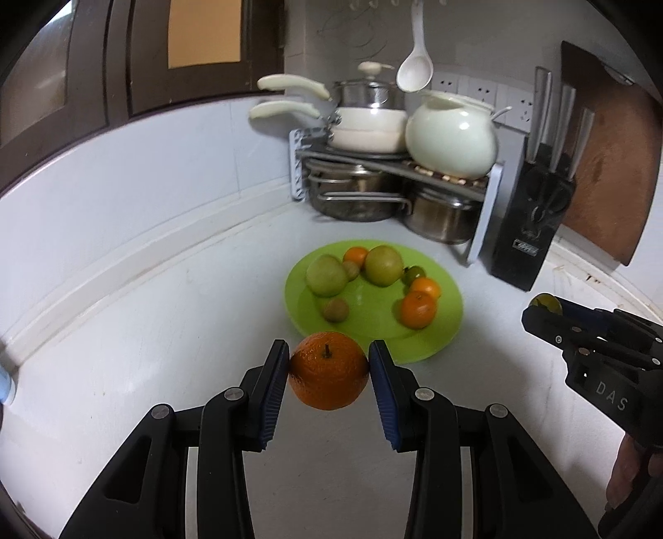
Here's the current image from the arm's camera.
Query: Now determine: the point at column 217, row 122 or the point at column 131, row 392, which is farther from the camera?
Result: point at column 217, row 122
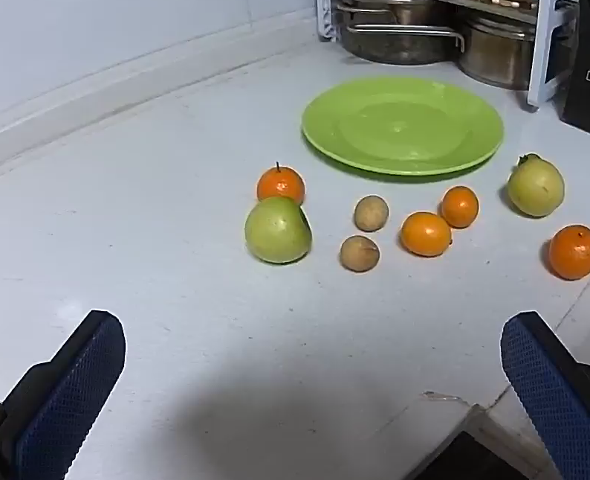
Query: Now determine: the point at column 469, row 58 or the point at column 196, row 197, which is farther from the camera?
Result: point at column 469, row 58
